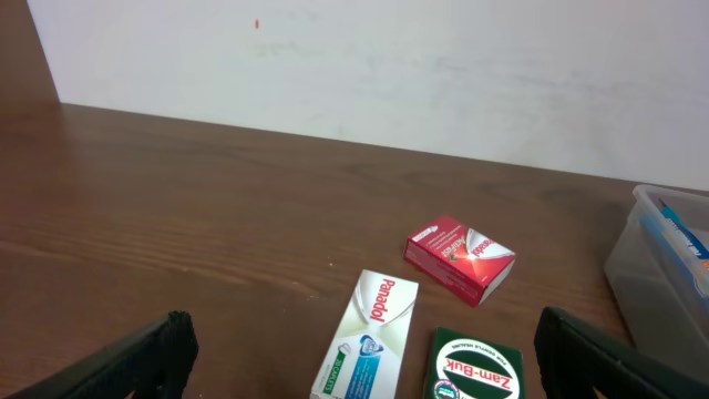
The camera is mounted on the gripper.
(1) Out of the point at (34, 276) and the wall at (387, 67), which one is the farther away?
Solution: The wall at (387, 67)
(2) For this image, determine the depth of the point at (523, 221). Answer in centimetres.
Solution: Approx. 46.5 centimetres
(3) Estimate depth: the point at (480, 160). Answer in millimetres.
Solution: Approx. 610 millimetres
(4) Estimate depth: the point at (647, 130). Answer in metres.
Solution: Approx. 0.561 metres
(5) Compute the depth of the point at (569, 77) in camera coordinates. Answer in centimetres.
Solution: Approx. 52.8 centimetres
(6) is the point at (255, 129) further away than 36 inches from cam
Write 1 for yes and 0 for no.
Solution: 0
